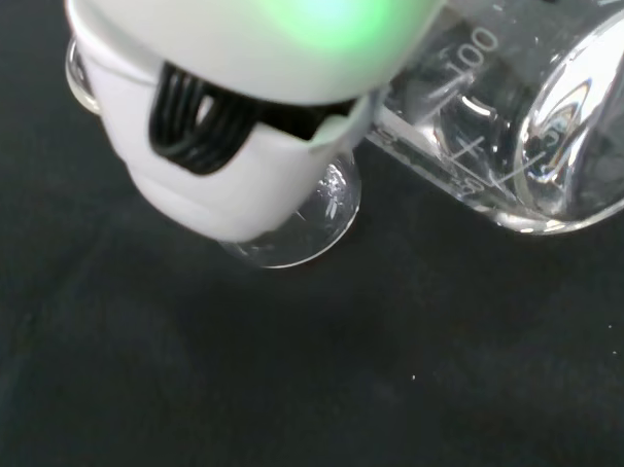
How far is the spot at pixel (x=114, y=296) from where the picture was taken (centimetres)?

approx. 25.0 cm

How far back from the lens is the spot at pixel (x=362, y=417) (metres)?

approx. 0.195 m

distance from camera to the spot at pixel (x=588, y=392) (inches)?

approx. 7.0 in

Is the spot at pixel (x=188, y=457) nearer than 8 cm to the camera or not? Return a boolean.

false

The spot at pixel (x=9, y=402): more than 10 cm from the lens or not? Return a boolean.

true

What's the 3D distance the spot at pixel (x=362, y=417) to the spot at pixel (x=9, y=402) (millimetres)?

approx. 139 mm

